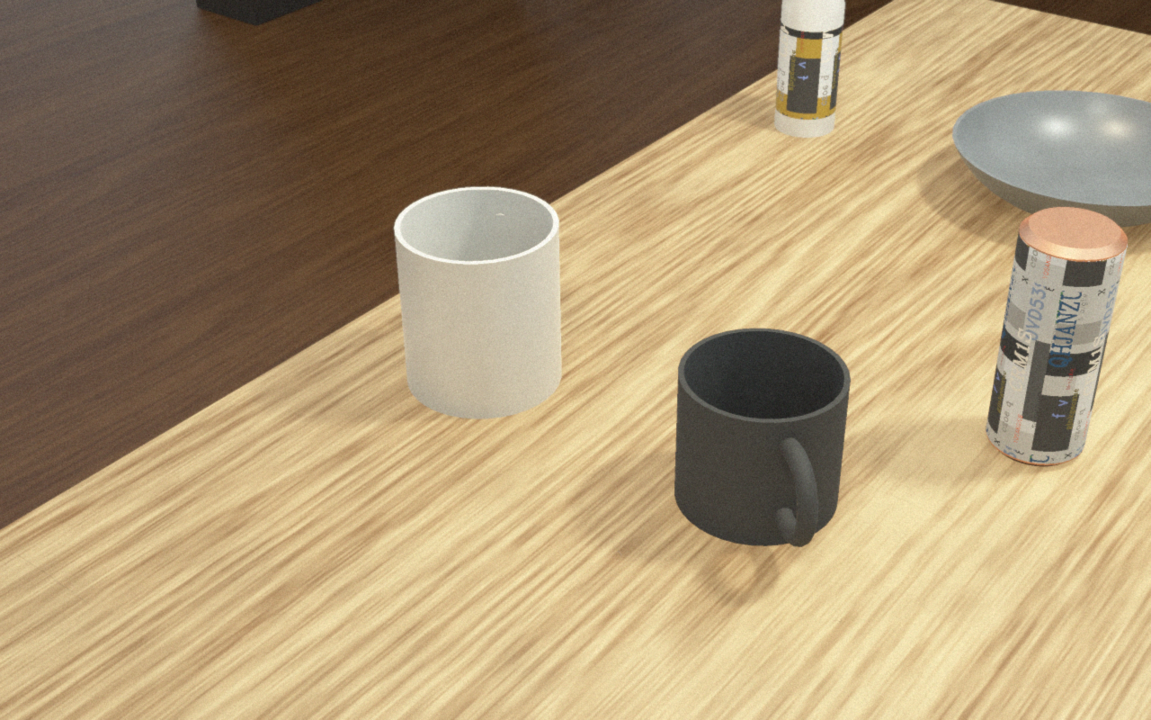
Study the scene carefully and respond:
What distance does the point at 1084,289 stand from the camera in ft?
2.483

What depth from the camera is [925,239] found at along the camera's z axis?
103.8cm

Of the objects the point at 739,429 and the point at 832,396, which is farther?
the point at 832,396

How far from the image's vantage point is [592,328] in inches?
37.23

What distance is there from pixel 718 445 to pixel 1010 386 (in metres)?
0.173

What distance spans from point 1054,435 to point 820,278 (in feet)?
0.758

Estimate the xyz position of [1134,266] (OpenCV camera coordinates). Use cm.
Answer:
(36.9, -6.2, 100.4)

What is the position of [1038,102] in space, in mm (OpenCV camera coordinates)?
(348, -194, 1143)

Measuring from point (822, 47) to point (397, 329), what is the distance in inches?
16.27

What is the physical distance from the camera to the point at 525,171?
3000 millimetres

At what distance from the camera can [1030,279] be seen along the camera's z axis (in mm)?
768

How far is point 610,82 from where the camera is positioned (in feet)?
11.066

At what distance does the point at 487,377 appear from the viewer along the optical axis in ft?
2.789

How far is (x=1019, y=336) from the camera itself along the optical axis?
30.99 inches

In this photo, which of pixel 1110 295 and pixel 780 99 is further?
pixel 780 99

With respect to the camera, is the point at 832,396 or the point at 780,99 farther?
the point at 780,99

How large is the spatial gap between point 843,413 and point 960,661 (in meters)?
0.132
